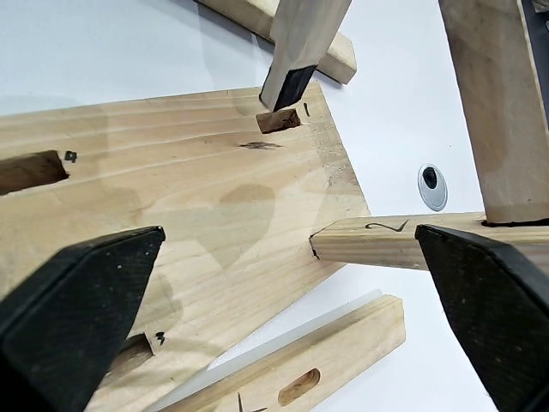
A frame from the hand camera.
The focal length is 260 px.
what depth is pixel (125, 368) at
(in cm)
12 cm.
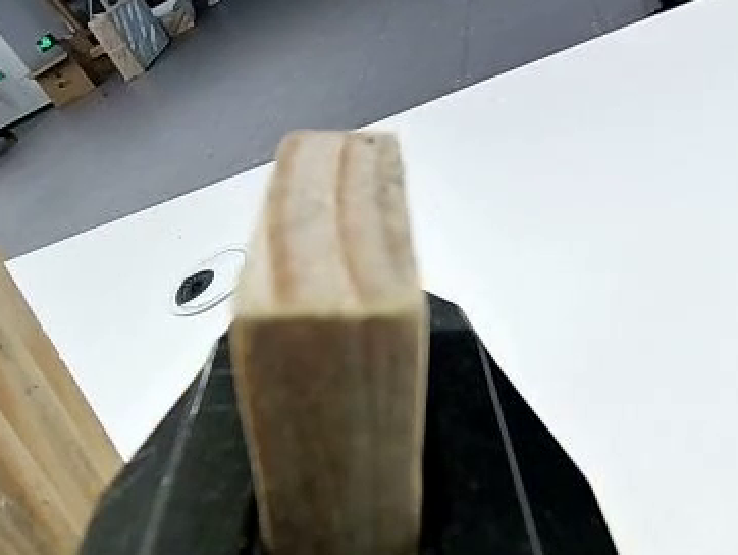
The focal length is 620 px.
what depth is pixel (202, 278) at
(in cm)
36 cm.
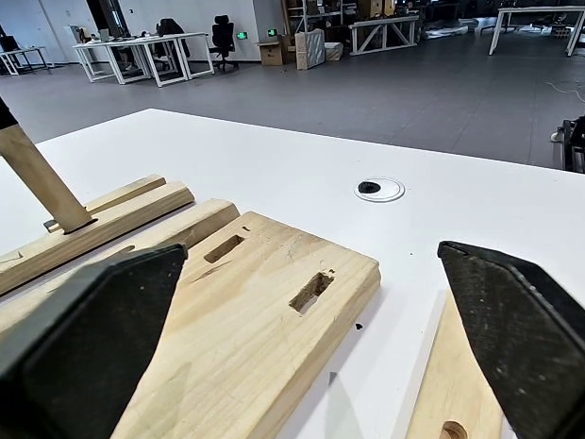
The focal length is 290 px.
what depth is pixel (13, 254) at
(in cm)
27 cm.
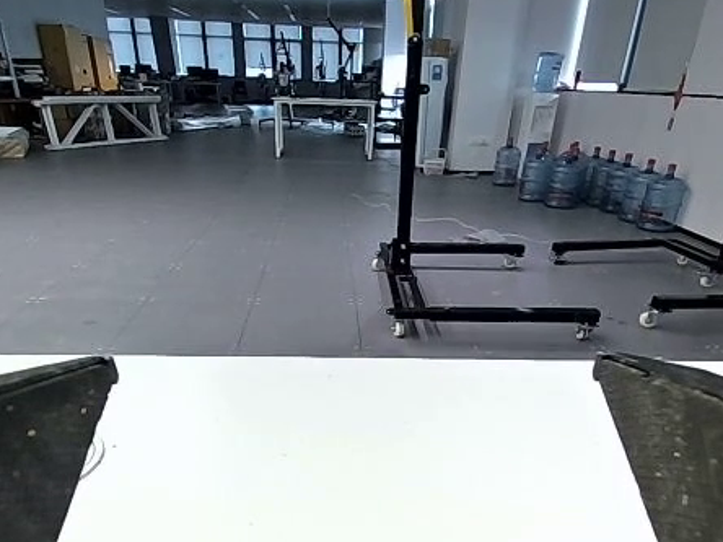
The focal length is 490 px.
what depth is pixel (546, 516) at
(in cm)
27 cm.
